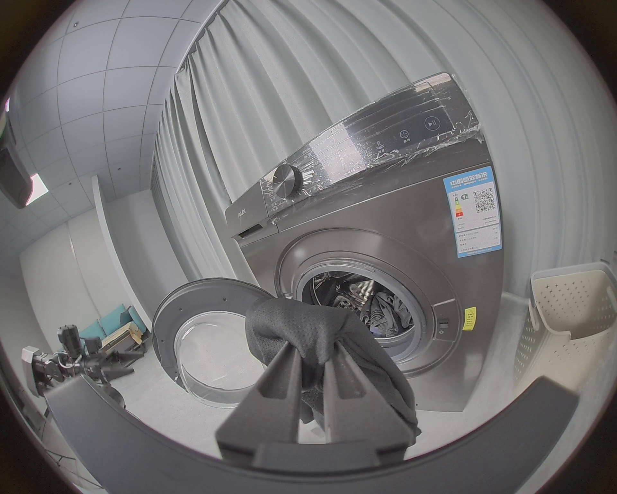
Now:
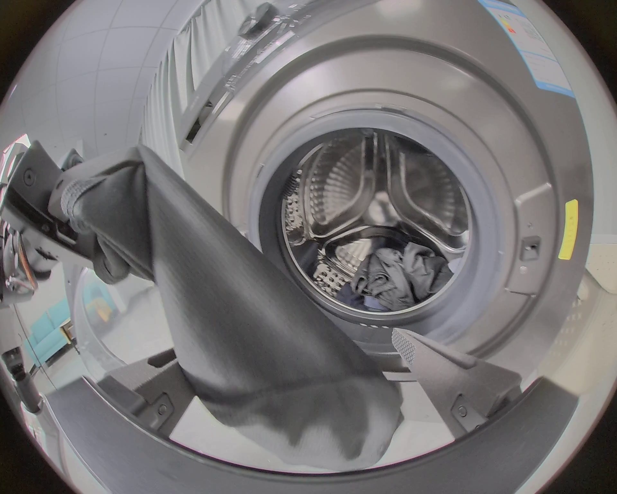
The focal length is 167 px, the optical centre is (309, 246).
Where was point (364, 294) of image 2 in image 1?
[369, 325]
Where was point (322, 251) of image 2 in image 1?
[338, 288]
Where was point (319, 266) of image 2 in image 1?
[338, 297]
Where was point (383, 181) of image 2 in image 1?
hidden
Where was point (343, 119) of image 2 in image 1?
[346, 268]
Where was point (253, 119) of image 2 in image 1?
[294, 247]
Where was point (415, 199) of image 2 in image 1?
hidden
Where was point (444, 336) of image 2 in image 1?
[406, 355]
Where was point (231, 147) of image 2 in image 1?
[279, 257]
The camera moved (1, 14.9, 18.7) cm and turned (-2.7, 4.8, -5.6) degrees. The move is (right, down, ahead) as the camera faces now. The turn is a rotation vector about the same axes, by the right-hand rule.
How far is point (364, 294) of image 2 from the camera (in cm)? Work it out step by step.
In image 1: (369, 325)
Lens distortion: too large to triangulate
Depth by eye ≈ 34.9 cm
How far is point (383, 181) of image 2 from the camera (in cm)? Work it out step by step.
In image 1: hidden, so can't triangulate
Depth by eye ≈ 37.8 cm
